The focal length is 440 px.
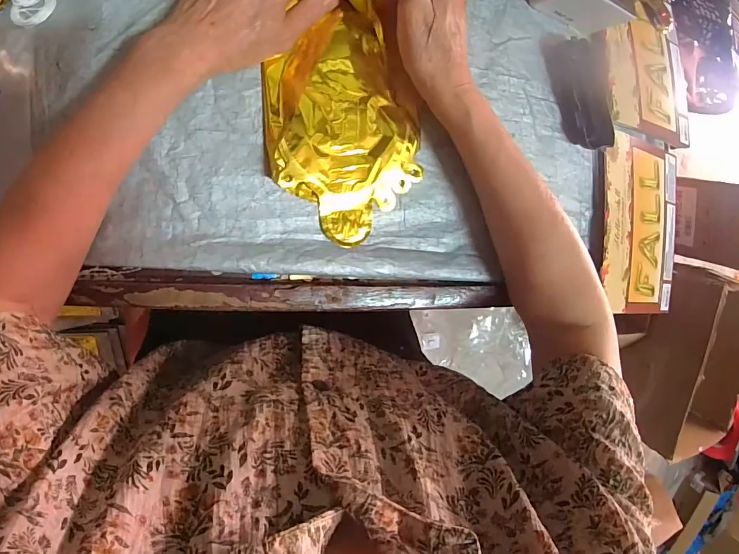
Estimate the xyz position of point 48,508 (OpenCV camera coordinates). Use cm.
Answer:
(-13.9, 11.3, 13.9)

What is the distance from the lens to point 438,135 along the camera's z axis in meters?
0.36

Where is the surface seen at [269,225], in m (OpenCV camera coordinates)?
(-0.076, -0.039, 0.324)

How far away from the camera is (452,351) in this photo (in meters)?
1.29

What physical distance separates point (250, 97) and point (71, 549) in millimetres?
319

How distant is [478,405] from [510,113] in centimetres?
25.9

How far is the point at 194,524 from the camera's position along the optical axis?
182 millimetres

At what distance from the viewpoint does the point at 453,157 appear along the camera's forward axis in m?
0.36

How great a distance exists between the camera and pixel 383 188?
34.8 cm

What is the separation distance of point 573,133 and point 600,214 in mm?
89

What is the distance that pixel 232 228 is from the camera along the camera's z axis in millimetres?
315

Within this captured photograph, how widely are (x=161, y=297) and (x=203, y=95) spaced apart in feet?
0.52

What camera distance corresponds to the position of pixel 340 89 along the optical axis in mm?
322

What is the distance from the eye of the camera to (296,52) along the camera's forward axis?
1.014ft

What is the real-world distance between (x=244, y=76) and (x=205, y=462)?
10.83 inches

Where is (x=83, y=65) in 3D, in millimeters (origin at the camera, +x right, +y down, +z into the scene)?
(-209, -167, 250)

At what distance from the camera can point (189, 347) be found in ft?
1.23
